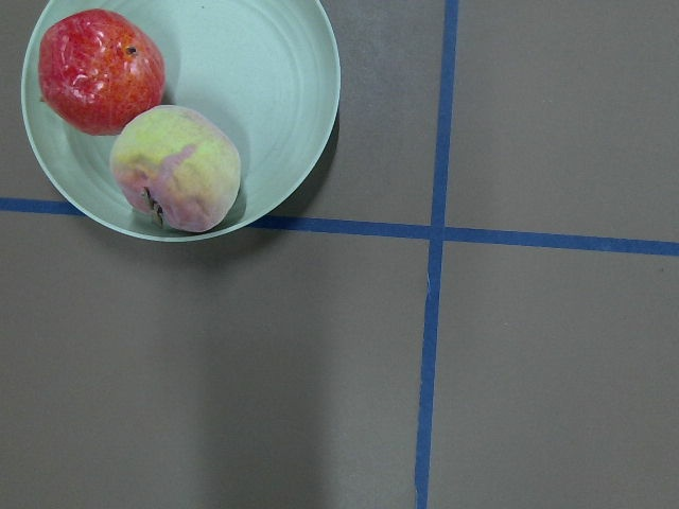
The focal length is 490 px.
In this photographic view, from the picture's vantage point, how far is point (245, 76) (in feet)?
1.221

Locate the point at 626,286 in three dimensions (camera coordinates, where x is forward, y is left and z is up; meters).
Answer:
(0.364, -0.214, -0.025)

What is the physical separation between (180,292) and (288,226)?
0.313ft

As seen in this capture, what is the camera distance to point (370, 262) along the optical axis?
1.213 ft

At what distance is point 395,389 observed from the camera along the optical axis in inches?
14.35

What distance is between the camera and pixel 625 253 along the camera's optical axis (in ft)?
1.199

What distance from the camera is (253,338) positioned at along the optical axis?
1.210 ft

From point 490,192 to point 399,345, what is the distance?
13.4cm

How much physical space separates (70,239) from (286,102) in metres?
0.196

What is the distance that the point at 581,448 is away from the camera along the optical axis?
0.359m

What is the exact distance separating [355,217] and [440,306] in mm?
93

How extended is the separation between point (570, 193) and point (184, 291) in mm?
301

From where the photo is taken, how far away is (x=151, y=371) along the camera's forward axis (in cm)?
36.9

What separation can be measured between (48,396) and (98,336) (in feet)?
0.192

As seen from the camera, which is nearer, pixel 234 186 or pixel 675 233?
pixel 234 186

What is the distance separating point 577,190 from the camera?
1.210 feet

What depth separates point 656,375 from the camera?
36.1 centimetres

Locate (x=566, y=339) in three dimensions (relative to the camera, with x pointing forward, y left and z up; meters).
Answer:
(0.363, -0.168, -0.065)

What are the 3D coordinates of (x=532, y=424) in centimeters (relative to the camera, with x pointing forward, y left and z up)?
(36.1, -14.2, -12.7)

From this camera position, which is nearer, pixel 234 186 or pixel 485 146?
pixel 234 186
